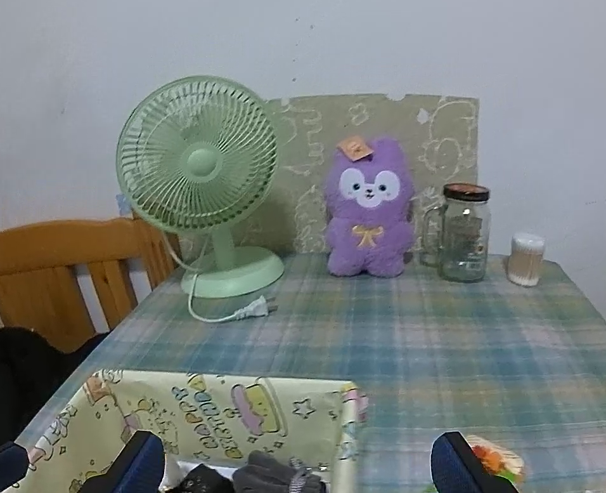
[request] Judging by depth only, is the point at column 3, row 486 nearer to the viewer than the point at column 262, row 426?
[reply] yes
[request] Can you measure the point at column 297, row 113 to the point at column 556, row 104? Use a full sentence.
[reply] The actual distance between the point at column 297, row 113 and the point at column 556, row 104 is close to 17.6 inches.
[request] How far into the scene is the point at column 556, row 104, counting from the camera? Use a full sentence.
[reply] In camera coordinates, the point at column 556, row 104 has a depth of 21.3 inches.
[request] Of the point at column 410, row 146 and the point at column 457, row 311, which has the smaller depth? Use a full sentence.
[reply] Between the point at column 410, row 146 and the point at column 457, row 311, the lens is nearest to the point at column 457, row 311.
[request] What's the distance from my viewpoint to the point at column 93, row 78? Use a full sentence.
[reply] The point at column 93, row 78 appears at a camera distance of 25.7 inches.
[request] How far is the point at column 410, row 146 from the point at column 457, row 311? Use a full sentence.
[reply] The straight-line distance between the point at column 410, row 146 and the point at column 457, row 311 is 11.5 inches.
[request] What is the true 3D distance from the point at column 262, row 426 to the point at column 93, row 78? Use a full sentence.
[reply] Measured in 3D, the distance from the point at column 262, row 426 to the point at column 93, row 78 is 29.0 inches.
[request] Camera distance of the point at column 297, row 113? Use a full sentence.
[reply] The distance between the lens and the point at column 297, row 113 is 25.0 inches.
